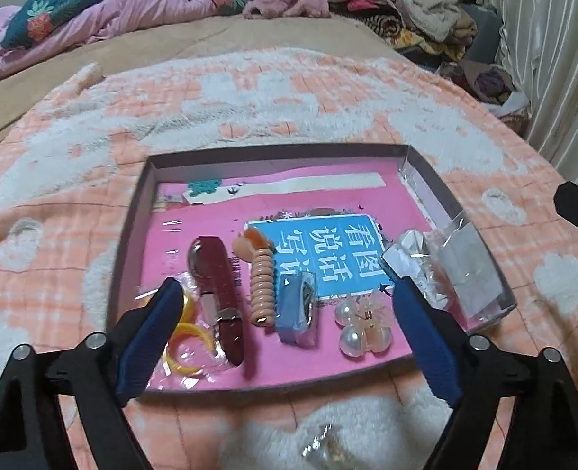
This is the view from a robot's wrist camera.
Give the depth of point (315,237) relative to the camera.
10.2 inches.
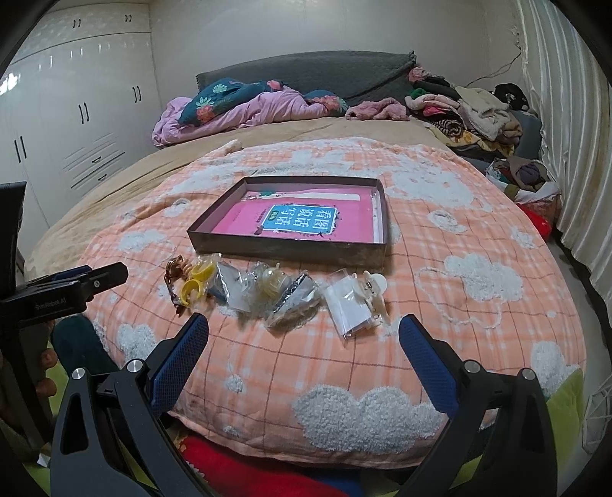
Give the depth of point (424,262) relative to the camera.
11.8 inches.
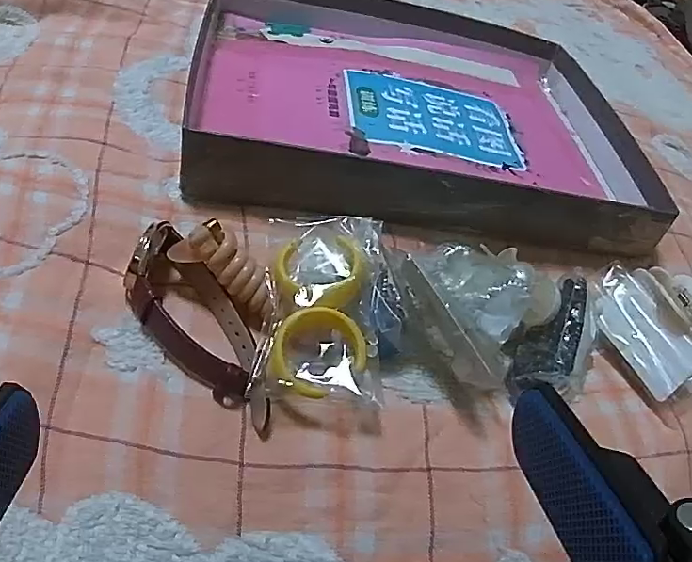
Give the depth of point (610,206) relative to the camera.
12.2 inches.
